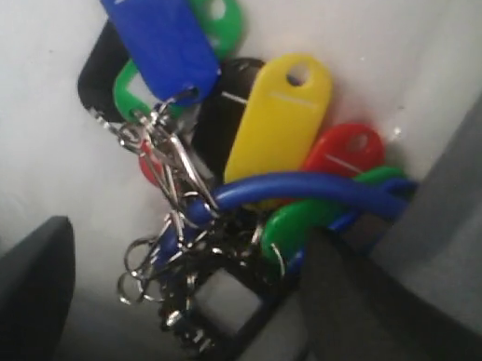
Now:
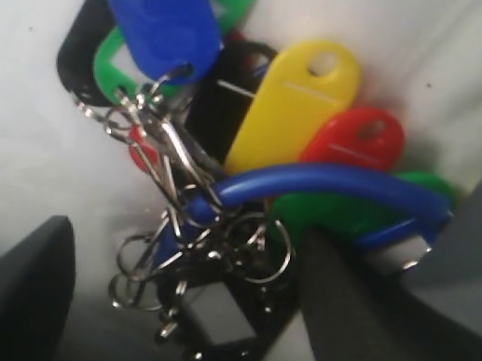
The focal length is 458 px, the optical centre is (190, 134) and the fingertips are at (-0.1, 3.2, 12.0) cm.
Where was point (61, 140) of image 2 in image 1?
[81, 151]
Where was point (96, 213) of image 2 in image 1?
[107, 219]
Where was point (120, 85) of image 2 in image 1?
[135, 108]
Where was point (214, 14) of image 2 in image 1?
[210, 46]
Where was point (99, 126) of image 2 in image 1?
[114, 137]
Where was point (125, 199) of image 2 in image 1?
[134, 207]
